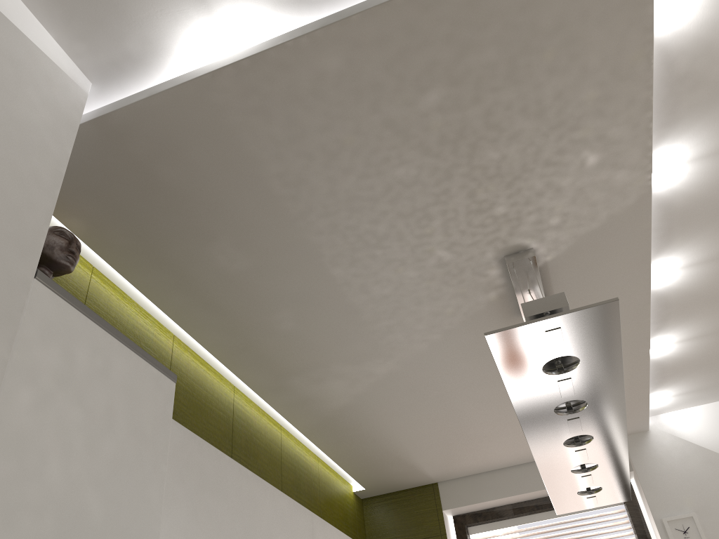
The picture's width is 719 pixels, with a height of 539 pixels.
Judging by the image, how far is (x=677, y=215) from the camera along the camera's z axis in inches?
96.0

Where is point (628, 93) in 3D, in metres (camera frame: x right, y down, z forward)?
(0.80, -0.52, 1.85)

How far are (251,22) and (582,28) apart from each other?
0.88 meters

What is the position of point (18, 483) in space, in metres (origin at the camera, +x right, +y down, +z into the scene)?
(-0.62, 0.39, 1.14)

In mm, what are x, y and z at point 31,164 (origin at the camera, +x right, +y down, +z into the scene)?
(-746, -239, 1416)

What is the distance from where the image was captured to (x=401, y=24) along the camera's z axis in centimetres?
161

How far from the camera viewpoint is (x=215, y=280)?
2.35 meters

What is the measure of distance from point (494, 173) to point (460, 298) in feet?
2.29

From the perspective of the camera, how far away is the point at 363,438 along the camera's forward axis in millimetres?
3612

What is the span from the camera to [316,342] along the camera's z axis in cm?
275

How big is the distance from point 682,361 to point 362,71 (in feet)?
8.74

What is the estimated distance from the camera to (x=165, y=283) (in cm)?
234

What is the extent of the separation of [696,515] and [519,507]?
107 cm

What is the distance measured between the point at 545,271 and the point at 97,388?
175cm

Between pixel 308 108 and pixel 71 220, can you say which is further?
pixel 71 220

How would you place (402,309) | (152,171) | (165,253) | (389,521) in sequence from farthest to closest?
(389,521)
(402,309)
(165,253)
(152,171)

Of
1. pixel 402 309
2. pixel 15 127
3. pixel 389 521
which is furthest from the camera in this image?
pixel 389 521

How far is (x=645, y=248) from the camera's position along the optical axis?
2.44 m

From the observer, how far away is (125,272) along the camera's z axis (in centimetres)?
227

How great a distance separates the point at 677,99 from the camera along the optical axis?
1.99 meters

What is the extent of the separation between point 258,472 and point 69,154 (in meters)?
1.98

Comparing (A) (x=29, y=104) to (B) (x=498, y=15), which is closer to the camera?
(A) (x=29, y=104)

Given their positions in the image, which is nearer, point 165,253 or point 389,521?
point 165,253
